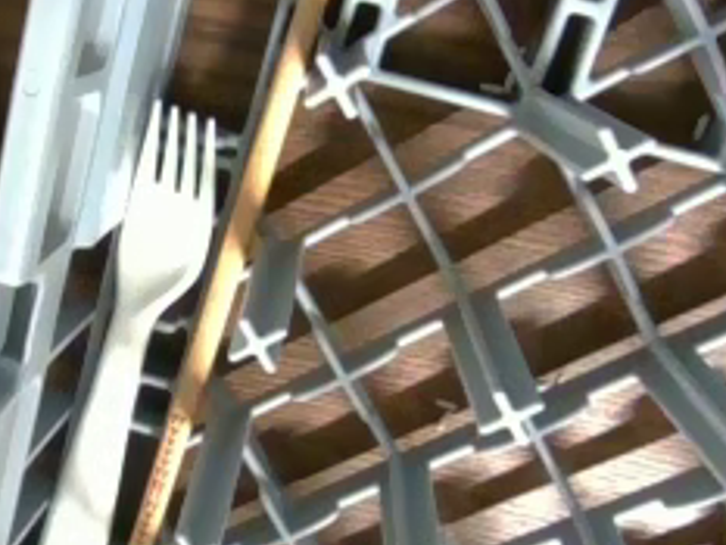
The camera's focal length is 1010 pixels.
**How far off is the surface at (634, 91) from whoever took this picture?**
28.3 centimetres

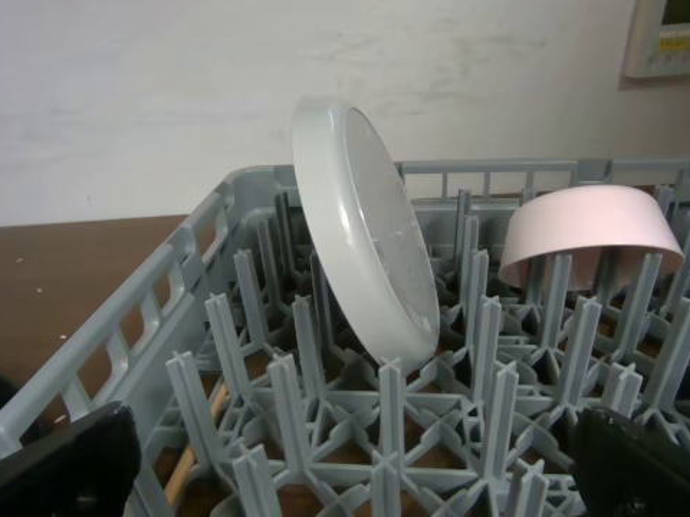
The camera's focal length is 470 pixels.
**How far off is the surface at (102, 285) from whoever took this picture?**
49.0 centimetres

